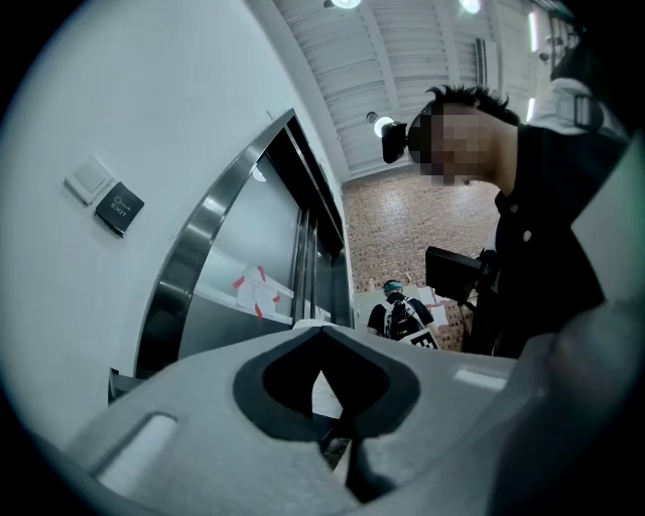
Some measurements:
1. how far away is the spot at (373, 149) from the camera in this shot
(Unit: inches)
157.9 in
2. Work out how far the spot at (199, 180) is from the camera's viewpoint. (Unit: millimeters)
375 mm
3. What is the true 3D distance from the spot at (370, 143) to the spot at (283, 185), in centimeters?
409.2 cm
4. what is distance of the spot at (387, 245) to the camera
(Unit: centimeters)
286.0 cm
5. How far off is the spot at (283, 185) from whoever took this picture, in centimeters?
135.9 cm
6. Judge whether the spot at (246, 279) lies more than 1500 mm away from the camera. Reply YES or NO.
NO
